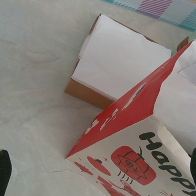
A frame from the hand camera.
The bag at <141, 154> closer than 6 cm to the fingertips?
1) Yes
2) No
2)
